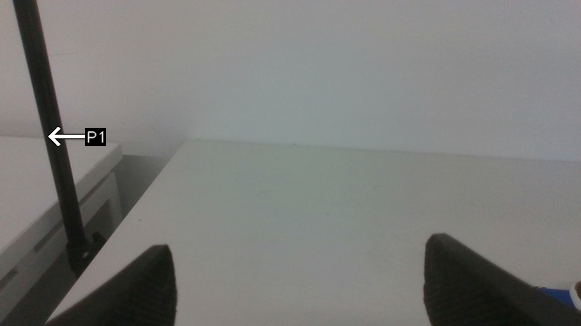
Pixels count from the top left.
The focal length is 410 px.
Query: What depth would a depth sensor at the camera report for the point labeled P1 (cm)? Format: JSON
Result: {"result_cm": 43.7}
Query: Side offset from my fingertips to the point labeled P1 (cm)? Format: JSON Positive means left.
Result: {"left_cm": 25.8}
